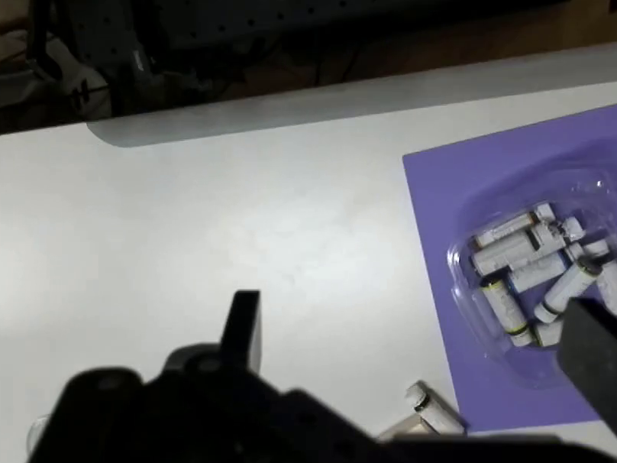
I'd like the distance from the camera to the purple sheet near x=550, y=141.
Depth: 54.8 centimetres.
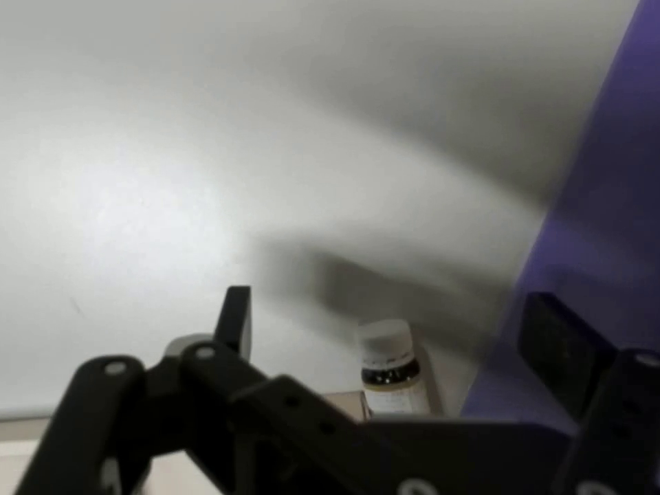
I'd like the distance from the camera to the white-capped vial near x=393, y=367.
Depth: 19.5 centimetres.
